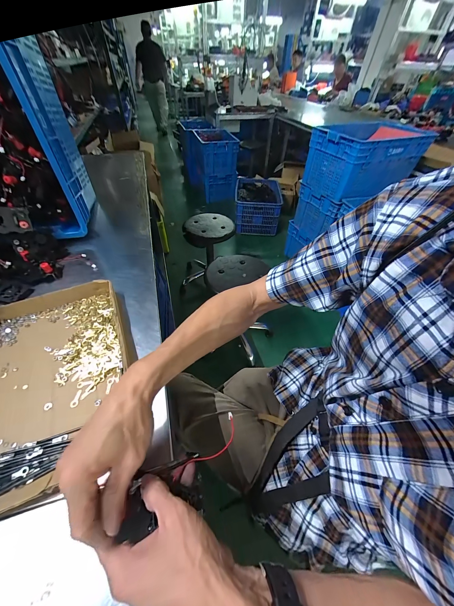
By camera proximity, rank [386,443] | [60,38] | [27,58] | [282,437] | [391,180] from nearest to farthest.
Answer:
[386,443]
[282,437]
[27,58]
[391,180]
[60,38]

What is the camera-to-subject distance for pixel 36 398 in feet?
1.08

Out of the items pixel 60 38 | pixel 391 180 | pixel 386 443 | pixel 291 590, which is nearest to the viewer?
pixel 291 590

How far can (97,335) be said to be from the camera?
40.5 centimetres

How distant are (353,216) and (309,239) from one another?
140.5cm

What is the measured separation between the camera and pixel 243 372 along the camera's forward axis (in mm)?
567

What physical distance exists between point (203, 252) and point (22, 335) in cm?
168.1

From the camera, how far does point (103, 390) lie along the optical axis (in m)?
0.34

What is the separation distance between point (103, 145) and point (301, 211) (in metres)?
1.95

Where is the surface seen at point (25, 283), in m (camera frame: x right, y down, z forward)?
(-0.456, -0.044, 0.494)

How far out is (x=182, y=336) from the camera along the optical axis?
0.981 feet

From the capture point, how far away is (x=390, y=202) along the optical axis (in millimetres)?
236

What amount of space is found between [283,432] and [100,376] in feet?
1.07

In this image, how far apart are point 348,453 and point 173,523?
0.21 meters

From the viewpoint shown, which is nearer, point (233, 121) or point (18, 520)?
point (18, 520)

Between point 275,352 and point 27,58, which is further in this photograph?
point 275,352

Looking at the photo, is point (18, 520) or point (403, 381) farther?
point (18, 520)

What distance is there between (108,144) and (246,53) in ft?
4.76

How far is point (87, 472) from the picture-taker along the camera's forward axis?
186 millimetres

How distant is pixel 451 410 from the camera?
0.16m

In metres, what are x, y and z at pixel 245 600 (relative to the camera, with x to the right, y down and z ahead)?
(0.014, 0.231, 0.169)

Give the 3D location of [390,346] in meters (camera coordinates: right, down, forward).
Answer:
(0.156, 0.041, 0.207)

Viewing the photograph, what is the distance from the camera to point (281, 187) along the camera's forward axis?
244.8cm
